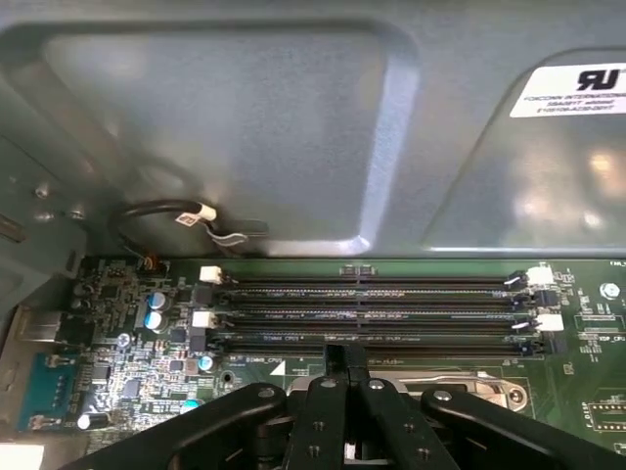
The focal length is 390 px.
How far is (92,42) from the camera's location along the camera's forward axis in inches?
3.13

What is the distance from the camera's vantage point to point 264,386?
11.2 centimetres

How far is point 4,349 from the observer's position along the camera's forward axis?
152mm

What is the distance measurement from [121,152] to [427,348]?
144 millimetres

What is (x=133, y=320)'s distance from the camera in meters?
0.183

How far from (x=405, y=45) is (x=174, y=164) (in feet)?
0.259

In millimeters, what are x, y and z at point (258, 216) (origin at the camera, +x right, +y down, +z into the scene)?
(-23, -9, 160)

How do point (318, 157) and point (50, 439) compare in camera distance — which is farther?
point (50, 439)

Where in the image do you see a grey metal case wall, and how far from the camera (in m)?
(244, 128), 0.107 m

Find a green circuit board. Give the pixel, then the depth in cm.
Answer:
[128,323], 18.3 cm

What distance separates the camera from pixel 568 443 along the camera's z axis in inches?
3.27

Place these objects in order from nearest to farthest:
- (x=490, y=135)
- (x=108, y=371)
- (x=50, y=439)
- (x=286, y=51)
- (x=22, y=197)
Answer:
(x=286, y=51)
(x=490, y=135)
(x=22, y=197)
(x=50, y=439)
(x=108, y=371)

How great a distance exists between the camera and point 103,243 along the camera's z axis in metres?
0.177

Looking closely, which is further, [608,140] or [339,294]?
[339,294]

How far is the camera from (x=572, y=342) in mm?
172

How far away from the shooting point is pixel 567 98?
3.53 inches

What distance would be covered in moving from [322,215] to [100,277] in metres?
0.118

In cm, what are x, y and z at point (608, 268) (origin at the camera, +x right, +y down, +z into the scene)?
(14.2, 1.4, 18.3)

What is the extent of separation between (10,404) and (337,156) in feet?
0.532
